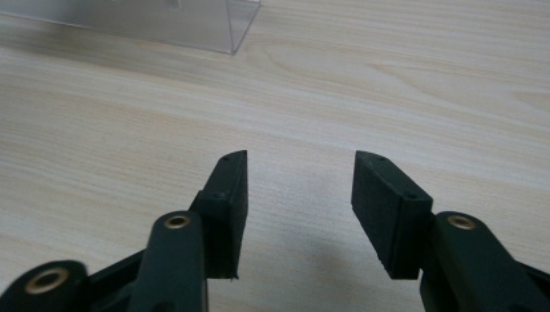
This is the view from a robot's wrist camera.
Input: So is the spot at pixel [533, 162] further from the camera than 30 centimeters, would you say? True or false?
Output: False.
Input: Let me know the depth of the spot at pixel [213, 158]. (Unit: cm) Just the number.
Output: 14.6
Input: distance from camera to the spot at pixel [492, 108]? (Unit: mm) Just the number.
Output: 163
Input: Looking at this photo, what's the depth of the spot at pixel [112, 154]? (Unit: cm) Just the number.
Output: 14.8
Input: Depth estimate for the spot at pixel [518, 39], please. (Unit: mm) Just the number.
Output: 197
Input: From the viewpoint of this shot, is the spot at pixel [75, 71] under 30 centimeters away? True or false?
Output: True.
